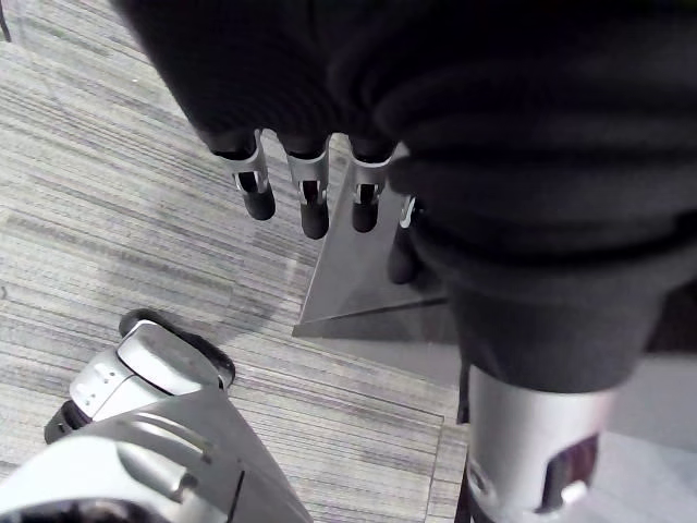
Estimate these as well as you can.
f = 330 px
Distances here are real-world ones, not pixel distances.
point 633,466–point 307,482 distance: 50 cm
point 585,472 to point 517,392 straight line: 3 cm
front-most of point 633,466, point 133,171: point 633,466
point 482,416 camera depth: 8 cm
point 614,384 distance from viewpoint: 7 cm
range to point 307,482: 61 cm
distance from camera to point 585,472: 8 cm
